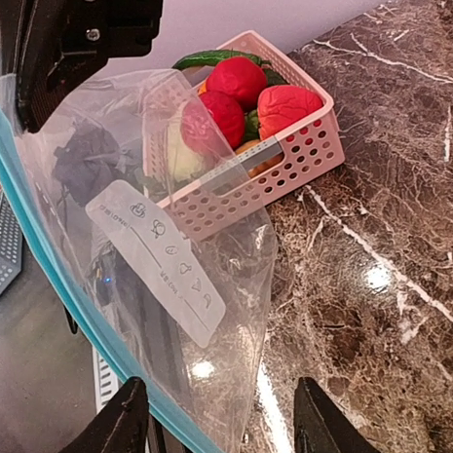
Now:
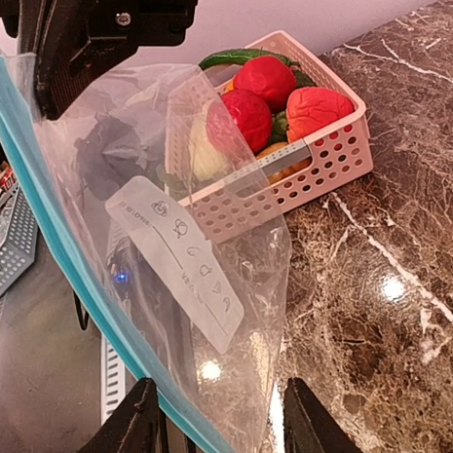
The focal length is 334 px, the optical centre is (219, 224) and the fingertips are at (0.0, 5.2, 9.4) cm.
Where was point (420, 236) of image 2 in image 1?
[393, 222]
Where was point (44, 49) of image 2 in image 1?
[23, 69]
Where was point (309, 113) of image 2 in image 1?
[279, 111]
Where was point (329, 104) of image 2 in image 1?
[298, 101]
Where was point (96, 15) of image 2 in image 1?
[68, 32]
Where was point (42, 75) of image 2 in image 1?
[22, 93]
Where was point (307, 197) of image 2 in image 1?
[282, 191]
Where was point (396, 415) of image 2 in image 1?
[380, 394]
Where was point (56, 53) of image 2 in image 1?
[34, 72]
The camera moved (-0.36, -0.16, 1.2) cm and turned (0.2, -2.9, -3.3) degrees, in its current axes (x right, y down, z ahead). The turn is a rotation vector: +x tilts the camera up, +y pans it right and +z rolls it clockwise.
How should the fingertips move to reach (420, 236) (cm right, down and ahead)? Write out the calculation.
Match in image 1: (393, 222)
Lens distortion: too large to triangulate
Estimated depth ≈ 25.1 cm
Right of the camera ≈ 17.2 cm
Down from the camera ≈ 1.0 cm
From the fingertips = (right, down, depth) - fingertips = (17.2, 1.0, 25.1) - (0.0, 5.2, 9.4) = (17.2, -4.2, 15.7) cm
Between the fingers? no
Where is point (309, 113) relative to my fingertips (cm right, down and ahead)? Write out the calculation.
Match in image 1: (279, 111)
Lens distortion: too large to triangulate
Estimated depth ≈ 26.8 cm
Right of the camera ≈ 7.7 cm
Down from the camera ≈ -9.5 cm
From the fingertips = (right, down, depth) - fingertips = (7.7, -9.5, 26.8) - (0.0, 5.2, 9.4) = (7.7, -14.7, 17.4) cm
Between the fingers? no
